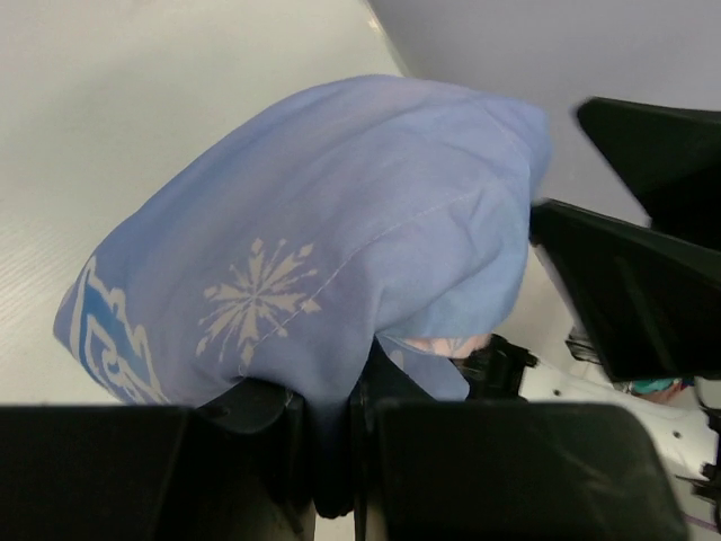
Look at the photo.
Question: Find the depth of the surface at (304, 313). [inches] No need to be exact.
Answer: 4 in

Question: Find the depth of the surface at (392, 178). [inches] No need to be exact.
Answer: 5 in

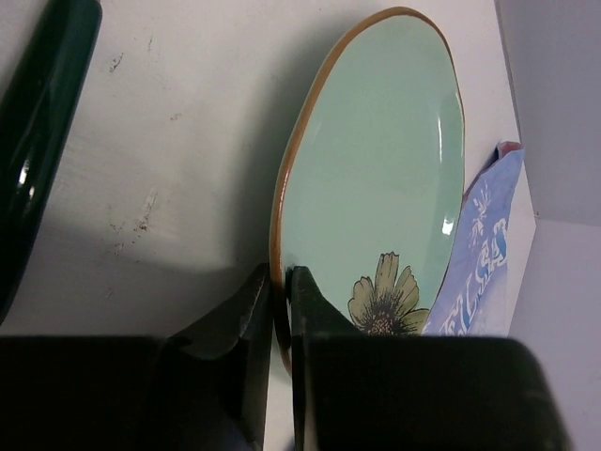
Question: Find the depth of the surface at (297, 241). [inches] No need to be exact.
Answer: 6 in

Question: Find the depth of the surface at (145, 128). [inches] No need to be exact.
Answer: 4 in

